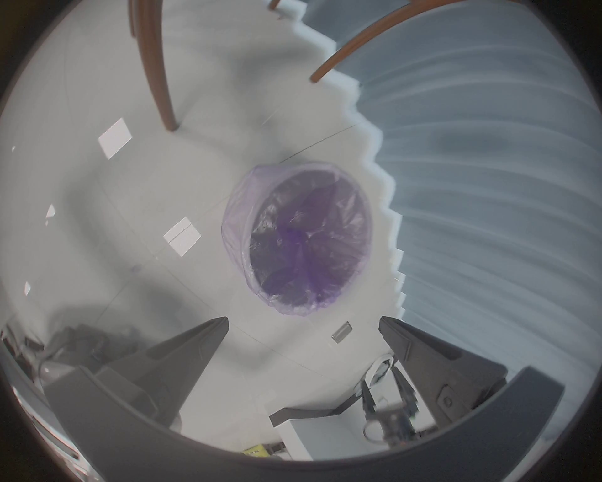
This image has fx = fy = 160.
The point at (156, 200) closer than 10 centimetres to the lens? Reply YES or NO. -> NO
How distant is the point at (397, 177) from the point at (288, 362)? Answer in cm. -> Between the point at (288, 362) and the point at (397, 177), the distance is 95.2 centimetres.
From the camera, how far is the point at (361, 356)? Answer in cm. -> The z-distance from the camera to the point at (361, 356) is 106.6 centimetres.
How far apart, point to point, are the point at (399, 265) and the point at (192, 221)? Answer in cm. -> The point at (399, 265) and the point at (192, 221) sit about 96.2 centimetres from each other.
Tell me the distance between the point at (361, 356) and the point at (156, 200). Answer in cm. -> The distance from the point at (361, 356) to the point at (156, 200) is 150.3 centimetres.
ok so the point at (383, 141) and the point at (399, 265), which one is further away from the camera in this shot -> Depth comparison of the point at (383, 141) and the point at (399, 265): the farther is the point at (399, 265).
